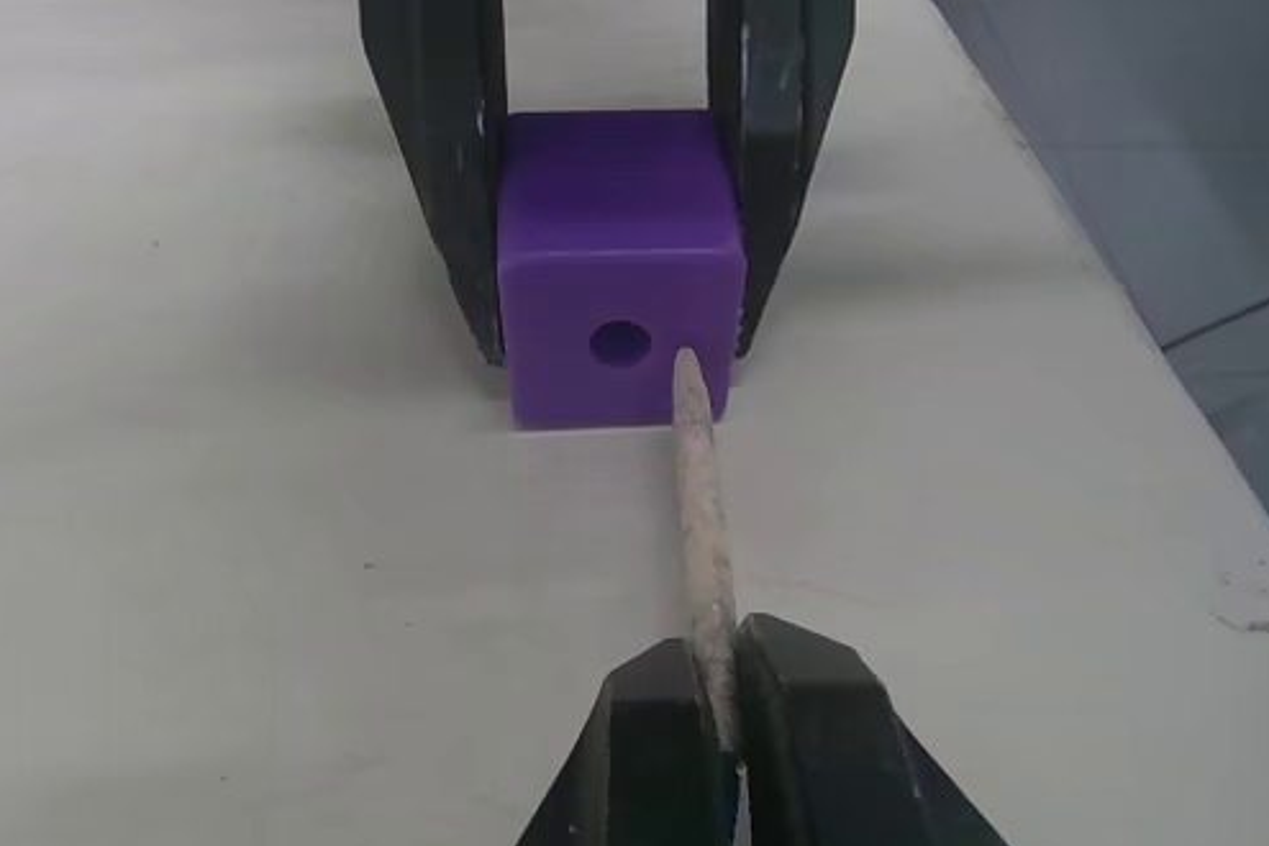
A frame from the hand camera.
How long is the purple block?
4.0 centimetres
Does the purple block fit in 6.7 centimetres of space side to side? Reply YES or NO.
YES
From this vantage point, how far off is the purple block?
11.4 centimetres
